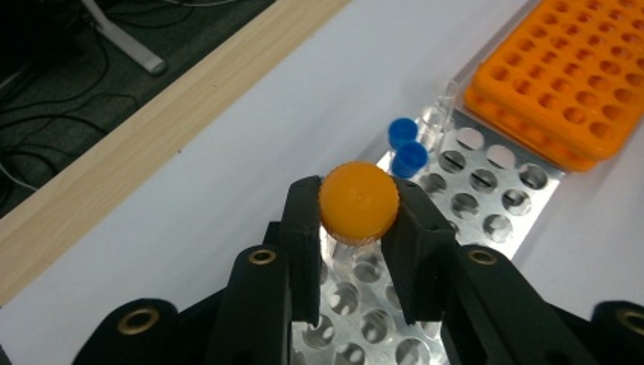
the orange-capped tube at [360, 206] measured width: 2.1 centimeters.
the orange-capped tube at [360, 206] z-depth: 8.7 centimeters.
